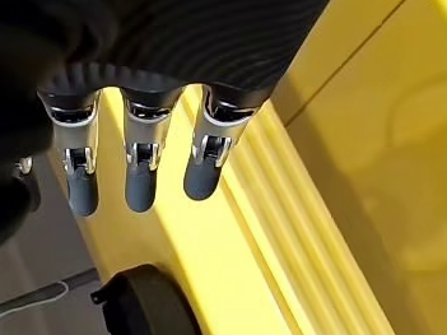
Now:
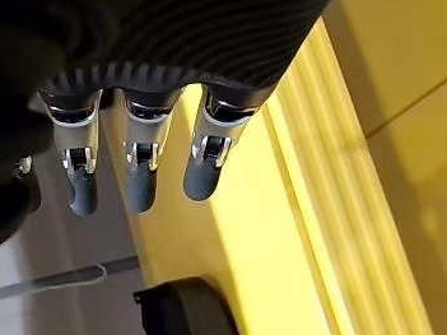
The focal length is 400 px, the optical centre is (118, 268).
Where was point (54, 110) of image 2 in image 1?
on the gripper
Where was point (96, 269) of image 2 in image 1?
[57, 286]
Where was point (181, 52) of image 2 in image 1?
on the gripper
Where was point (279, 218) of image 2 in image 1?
hidden
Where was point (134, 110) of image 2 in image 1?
on the gripper
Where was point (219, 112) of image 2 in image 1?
on the gripper
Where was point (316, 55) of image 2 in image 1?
hidden
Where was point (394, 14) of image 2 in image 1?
hidden
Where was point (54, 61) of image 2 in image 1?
on the gripper
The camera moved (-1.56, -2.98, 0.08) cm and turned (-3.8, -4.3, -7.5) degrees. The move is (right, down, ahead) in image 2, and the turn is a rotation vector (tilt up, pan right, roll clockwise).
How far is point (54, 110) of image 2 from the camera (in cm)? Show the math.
In image 1: it moves with the camera, so can't triangulate
Depth ≈ 13.8 cm
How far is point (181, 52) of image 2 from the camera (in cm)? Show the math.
In image 1: it moves with the camera, so can't triangulate
Depth ≈ 8.1 cm
